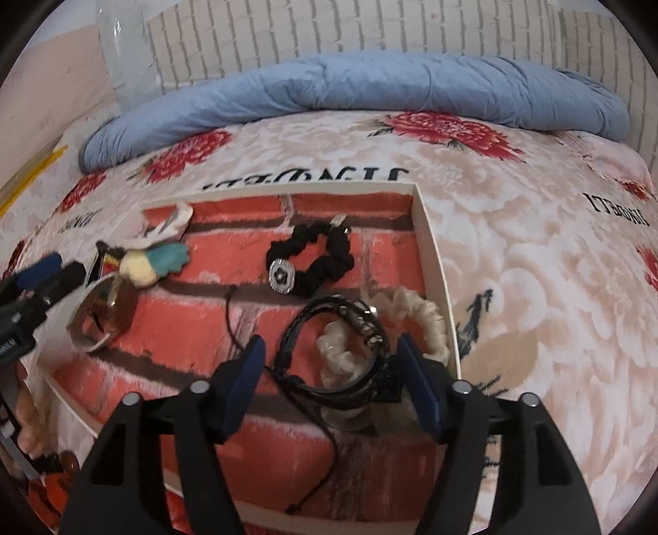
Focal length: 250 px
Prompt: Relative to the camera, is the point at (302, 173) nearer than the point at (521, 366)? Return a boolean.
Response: false

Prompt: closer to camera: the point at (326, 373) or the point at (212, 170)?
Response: the point at (326, 373)

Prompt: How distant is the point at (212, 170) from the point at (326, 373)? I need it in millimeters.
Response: 359 millimeters

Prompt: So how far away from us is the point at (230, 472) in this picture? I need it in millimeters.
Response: 96 millimeters

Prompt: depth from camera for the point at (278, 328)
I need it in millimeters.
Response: 158 millimeters

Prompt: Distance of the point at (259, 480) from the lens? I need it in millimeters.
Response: 94 millimeters

